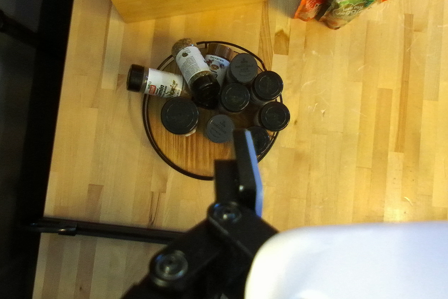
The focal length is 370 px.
The small spice jar located at (179, 113): how wide, in mm?
Answer: Width-wise, the small spice jar located at (179, 113) comes in at 54 mm.
distance camera the round rack located at (189, 153)
[mm]
Answer: Looking through the camera, the round rack located at (189, 153) is about 663 mm away.
